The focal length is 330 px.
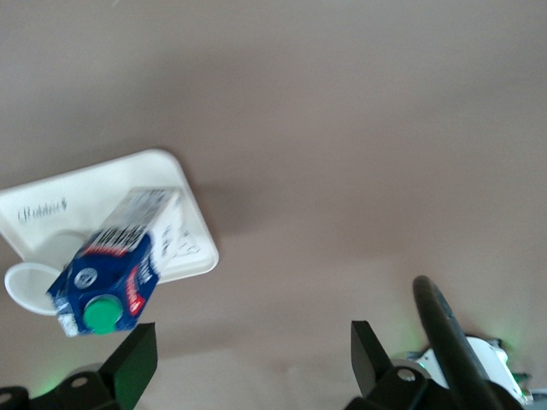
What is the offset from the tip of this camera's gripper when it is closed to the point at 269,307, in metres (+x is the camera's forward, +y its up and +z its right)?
(0.443, -0.127, 0.000)

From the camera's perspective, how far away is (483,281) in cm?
57.7

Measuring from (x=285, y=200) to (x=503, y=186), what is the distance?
1.057 feet

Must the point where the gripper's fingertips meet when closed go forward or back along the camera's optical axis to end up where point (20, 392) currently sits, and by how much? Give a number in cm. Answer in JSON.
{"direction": "back", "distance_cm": 6.6}

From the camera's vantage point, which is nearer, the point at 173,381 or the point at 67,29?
the point at 67,29

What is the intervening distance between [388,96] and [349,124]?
59 mm

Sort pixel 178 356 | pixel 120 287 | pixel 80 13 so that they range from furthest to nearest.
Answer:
pixel 178 356 > pixel 80 13 > pixel 120 287

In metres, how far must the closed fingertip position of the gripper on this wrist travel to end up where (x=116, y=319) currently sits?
0.226

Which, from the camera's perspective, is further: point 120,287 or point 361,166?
point 361,166

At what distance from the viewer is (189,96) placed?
419mm

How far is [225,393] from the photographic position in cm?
74.3

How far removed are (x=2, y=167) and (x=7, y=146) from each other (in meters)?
0.036

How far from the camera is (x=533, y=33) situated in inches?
15.11

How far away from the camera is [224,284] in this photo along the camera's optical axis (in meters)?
0.579

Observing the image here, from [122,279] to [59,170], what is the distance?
9.60 inches

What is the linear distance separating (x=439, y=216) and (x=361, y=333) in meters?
0.435

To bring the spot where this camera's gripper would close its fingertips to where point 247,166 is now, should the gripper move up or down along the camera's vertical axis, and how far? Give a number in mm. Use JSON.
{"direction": "up", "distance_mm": 116}

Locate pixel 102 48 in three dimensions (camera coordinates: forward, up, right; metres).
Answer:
(0.390, 0.188, -0.206)

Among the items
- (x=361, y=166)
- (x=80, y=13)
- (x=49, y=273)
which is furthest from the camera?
(x=49, y=273)

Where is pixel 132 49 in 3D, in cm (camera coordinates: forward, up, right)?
(39.1, 18.7, -17.1)

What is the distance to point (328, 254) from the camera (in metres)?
0.545

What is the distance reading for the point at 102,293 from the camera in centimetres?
31.7

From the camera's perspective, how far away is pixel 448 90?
0.416 metres

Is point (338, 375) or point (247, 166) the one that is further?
point (338, 375)

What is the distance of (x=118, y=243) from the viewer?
0.358 meters

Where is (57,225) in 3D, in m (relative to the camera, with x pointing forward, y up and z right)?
(0.506, -0.029, -0.337)

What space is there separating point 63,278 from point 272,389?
1.884ft
